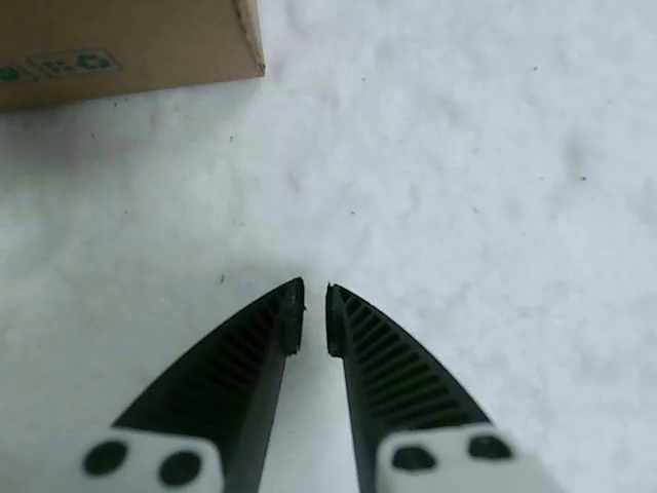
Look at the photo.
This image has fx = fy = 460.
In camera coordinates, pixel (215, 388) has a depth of nine centimetres.
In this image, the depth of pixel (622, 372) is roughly fourteen centimetres.
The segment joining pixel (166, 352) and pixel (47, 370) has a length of three centimetres.
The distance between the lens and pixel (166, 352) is thirteen centimetres.
